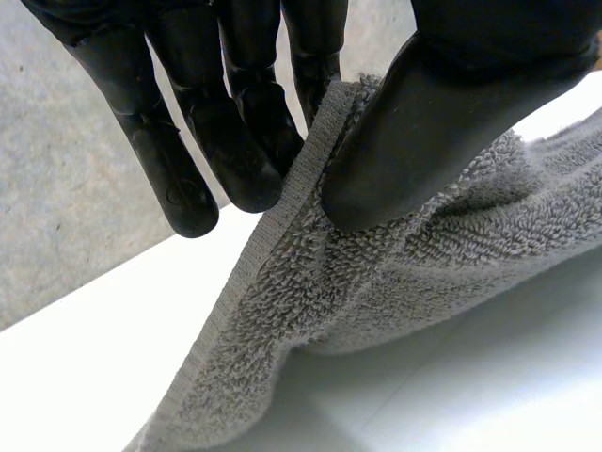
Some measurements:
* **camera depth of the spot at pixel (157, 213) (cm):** 64.7
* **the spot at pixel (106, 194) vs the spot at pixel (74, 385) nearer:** spot at pixel (74, 385)
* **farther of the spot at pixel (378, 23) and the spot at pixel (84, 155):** spot at pixel (378, 23)
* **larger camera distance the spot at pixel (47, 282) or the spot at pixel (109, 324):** spot at pixel (47, 282)
